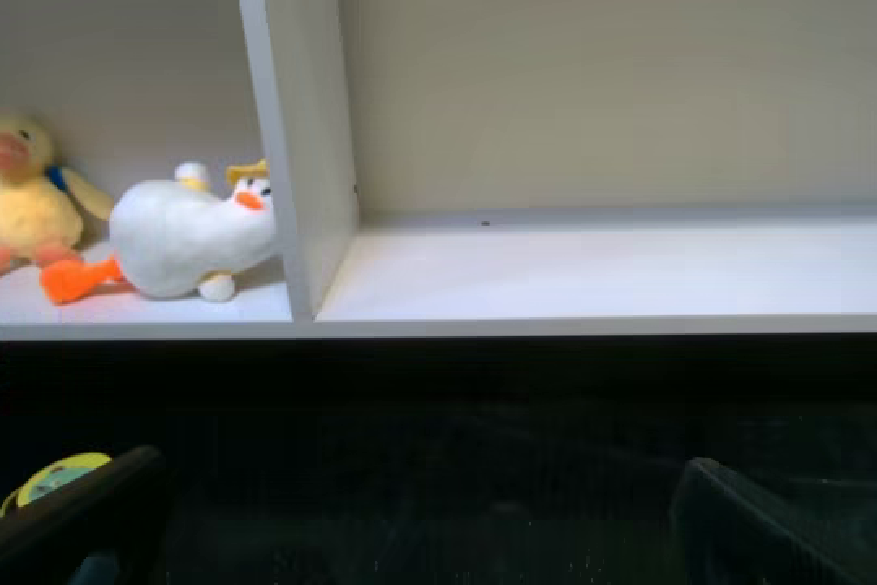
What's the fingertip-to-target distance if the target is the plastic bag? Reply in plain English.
I'd need a view that shows the plastic bag, and this one doesn't.
which way to nudge the arm for the white plush duck at (190, 236), left or right
Reply in plain English.
Relative to the gripper, the white plush duck at (190, 236) is on the left.
How far left or right should I steer the arm to line up with the yellow plush duck at (13, 194)? Reply in plain English.
Measured left/right from the fingertips, the yellow plush duck at (13, 194) sits 31.3 cm to the left.
